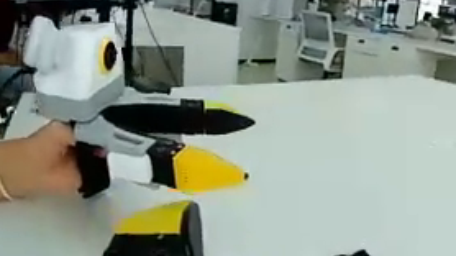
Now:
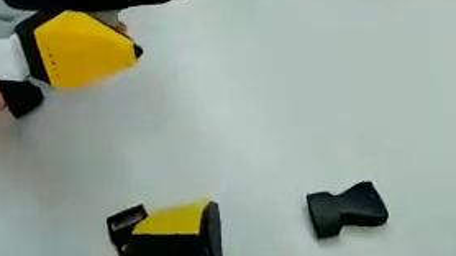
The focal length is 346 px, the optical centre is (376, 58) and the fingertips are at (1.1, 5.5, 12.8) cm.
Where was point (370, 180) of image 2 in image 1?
[364, 249]
